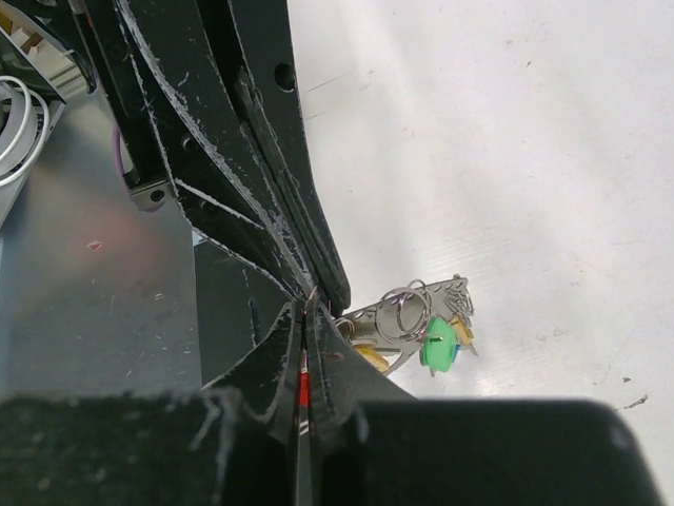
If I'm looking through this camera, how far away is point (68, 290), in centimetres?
approx. 56.3 cm
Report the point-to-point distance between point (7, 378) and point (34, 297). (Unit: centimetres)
approx. 10.6 cm
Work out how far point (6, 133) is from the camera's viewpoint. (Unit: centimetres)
approx. 62.2 cm
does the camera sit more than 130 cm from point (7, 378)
no
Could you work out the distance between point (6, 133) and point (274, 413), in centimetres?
approx. 75.5 cm
